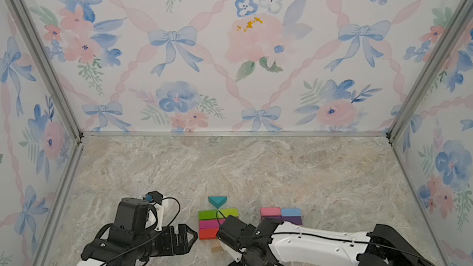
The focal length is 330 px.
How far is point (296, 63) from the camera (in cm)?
104.2
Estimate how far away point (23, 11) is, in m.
0.89
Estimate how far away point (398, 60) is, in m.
1.04
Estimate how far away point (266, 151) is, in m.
1.19
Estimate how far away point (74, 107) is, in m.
1.18
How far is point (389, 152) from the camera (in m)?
1.19
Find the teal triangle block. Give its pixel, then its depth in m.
(216, 201), 1.023 m
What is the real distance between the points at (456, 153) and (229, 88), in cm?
70.7
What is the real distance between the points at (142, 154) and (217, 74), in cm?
38.5
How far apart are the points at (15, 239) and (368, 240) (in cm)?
89.4
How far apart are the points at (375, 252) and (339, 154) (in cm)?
70.6
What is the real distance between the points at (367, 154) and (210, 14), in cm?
71.9
